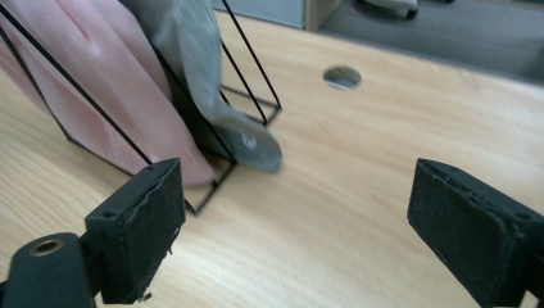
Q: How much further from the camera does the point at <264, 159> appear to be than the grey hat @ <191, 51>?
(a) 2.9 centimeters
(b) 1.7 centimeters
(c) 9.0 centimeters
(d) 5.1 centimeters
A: c
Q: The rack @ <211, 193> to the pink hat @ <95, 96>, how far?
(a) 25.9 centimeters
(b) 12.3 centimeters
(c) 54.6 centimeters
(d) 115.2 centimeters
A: b
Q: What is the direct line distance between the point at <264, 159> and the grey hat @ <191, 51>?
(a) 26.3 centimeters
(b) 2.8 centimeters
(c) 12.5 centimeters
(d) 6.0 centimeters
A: c
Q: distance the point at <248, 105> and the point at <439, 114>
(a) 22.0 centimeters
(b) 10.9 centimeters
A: a
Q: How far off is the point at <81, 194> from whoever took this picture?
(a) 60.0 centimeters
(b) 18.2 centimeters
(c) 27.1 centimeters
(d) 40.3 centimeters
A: c
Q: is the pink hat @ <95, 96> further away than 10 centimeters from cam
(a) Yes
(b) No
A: a
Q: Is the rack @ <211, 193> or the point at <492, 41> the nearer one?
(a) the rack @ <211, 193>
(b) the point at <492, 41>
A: a
